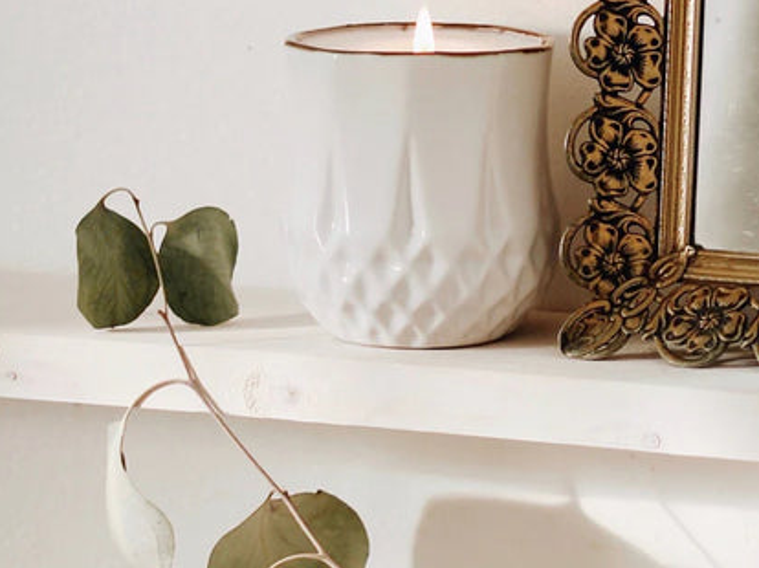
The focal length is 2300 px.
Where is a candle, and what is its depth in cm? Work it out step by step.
Location: (420, 180)
Opposite edges: (420, 15), (424, 345)
Span in pixels = sqrt((424 - 420)^2 + (345 - 15)^2) = 330 px
Real span: about 10.2 cm
Distance from the camera = focal length * real span / span in pixels = 2300 * 10.2 / 330 = 71.1 cm
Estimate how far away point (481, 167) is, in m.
0.710
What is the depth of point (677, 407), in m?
0.692
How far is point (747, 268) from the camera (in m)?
0.705
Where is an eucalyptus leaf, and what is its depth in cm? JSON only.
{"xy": [136, 519], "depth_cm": 70.5}
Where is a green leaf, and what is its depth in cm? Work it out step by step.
Location: (112, 270)
Opposite edges: (101, 202), (118, 325)
Span in pixels = sqrt((118 - 101)^2 + (325 - 202)^2) = 124 px
Real span: about 4.0 cm
Distance from the camera = focal length * real span / span in pixels = 2300 * 4.0 / 124 = 74.2 cm
